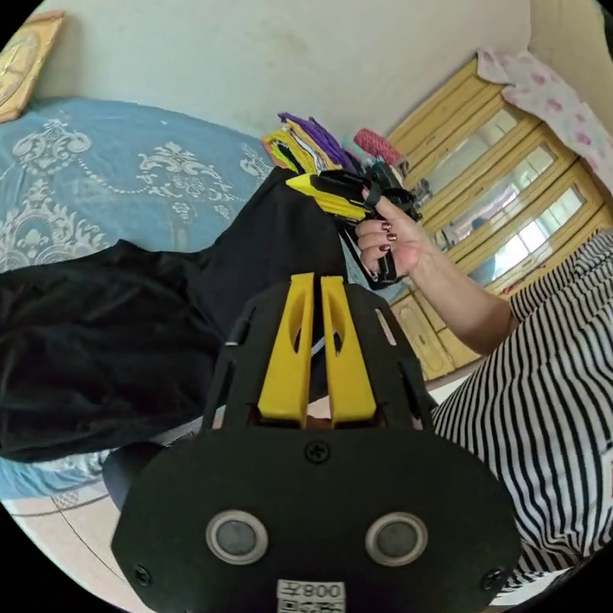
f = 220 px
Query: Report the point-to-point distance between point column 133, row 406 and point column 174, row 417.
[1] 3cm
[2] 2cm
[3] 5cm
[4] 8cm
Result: 4
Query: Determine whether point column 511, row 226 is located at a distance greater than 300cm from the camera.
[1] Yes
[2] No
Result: 2
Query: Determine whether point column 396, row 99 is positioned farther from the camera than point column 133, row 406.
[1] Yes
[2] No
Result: 1
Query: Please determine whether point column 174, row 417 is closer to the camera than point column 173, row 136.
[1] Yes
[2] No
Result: 1
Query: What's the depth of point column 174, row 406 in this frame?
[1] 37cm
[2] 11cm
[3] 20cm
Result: 1
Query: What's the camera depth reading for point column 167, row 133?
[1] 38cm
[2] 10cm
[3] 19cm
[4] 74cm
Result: 4
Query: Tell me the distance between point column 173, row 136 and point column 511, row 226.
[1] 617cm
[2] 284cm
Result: 2
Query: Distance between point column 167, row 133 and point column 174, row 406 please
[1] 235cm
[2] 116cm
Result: 2
